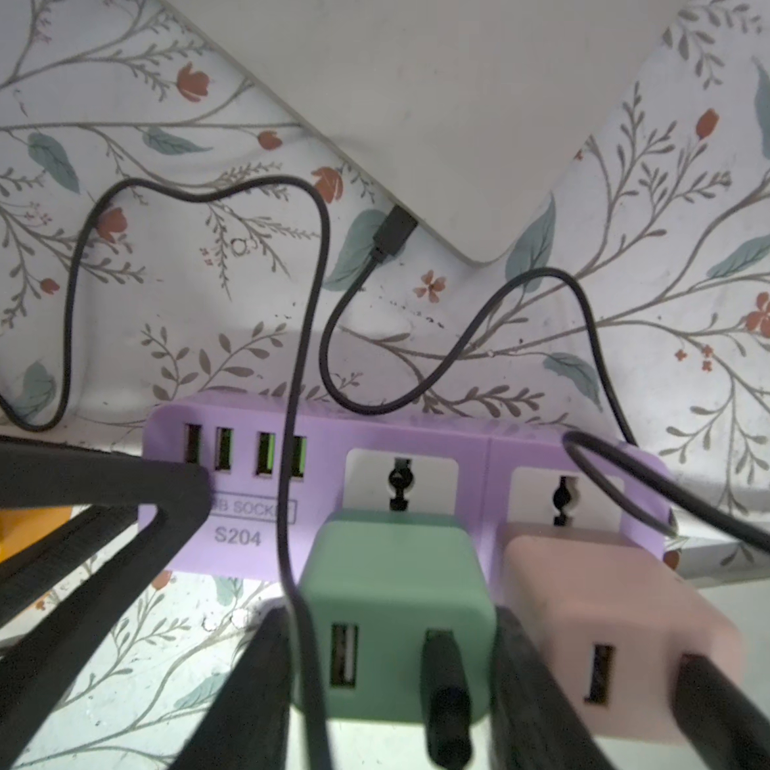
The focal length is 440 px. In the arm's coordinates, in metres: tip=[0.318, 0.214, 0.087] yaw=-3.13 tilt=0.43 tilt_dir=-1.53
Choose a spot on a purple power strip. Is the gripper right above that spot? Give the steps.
Purple power strip: pixel (475, 443)
Where the gripper would land: (392, 638)
Error right in the picture ≈ 0.023 m
Error up in the picture ≈ 0.033 m
Picture right, in the arm's axes = (cos(yaw), sin(yaw)) = (cos(-3.13), sin(-3.13)) = (-1.000, -0.012)
Picture up, in the arm's axes = (-sin(yaw), cos(yaw)) = (0.012, -1.000)
Move = error right · picture right + error up · picture up = 0.023 · (-1.000, -0.012) + 0.033 · (0.012, -1.000) = (-0.023, -0.033) m
Goal = tip + move = (0.318, 0.214) + (-0.023, -0.033) = (0.295, 0.181) m
Distance to move = √((-0.023)² + (-0.033)²) = 0.040 m
Lined up (within 0.02 m)? 0.040 ≥ 0.02, so no
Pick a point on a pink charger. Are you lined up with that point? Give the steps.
Pink charger: pixel (612, 613)
Where the gripper would land: (392, 638)
Error right in the picture ≈ 0.046 m
Error up in the picture ≈ 0.005 m
Picture right, in the arm's axes = (cos(yaw), sin(yaw)) = (cos(-3.13), sin(-3.13)) = (-1.000, -0.012)
Picture up, in the arm's axes = (-sin(yaw), cos(yaw)) = (0.012, -1.000)
Move = error right · picture right + error up · picture up = 0.046 · (-1.000, -0.012) + 0.005 · (0.012, -1.000) = (-0.046, -0.006) m
Goal = tip + move = (0.318, 0.214) + (-0.046, -0.006) = (0.272, 0.208) m
Distance to move = √((-0.046)² + (-0.006)²) = 0.046 m
Lined up (within 0.02 m)? 0.046 ≥ 0.02, so no
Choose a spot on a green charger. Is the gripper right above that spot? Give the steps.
Green charger: pixel (393, 581)
Where the gripper would land: (392, 638)
Error right in the picture ≈ 0.000 m
Error up in the picture ≈ 0.014 m
Picture right, in the arm's axes = (cos(yaw), sin(yaw)) = (cos(-3.13), sin(-3.13)) = (-1.000, -0.012)
Picture up, in the arm's axes = (-sin(yaw), cos(yaw)) = (0.012, -1.000)
Move = error right · picture right + error up · picture up = 0.000 · (-1.000, -0.012) + 0.014 · (0.012, -1.000) = (0.000, -0.014) m
Goal = tip + move = (0.318, 0.214) + (0.000, -0.014) = (0.318, 0.200) m
Distance to move = √(0.000² + (-0.014)²) = 0.014 m
Lined up (within 0.02 m)? 0.014 < 0.02, so yes
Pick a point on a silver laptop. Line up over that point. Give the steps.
Silver laptop: pixel (447, 102)
Where the gripper would land: (392, 638)
Error right in the picture ≈ 0.017 m
Error up in the picture ≈ 0.138 m
Picture right, in the arm's axes = (cos(yaw), sin(yaw)) = (cos(-3.13), sin(-3.13)) = (-1.000, -0.012)
Picture up, in the arm's axes = (-sin(yaw), cos(yaw)) = (0.012, -1.000)
Move = error right · picture right + error up · picture up = 0.017 · (-1.000, -0.012) + 0.138 · (0.012, -1.000) = (-0.015, -0.138) m
Goal = tip + move = (0.318, 0.214) + (-0.015, -0.138) = (0.303, 0.076) m
Distance to move = √((-0.015)² + (-0.138)²) = 0.139 m
Lined up to begin with (within 0.02 m)? 0.139 ≥ 0.02, so no
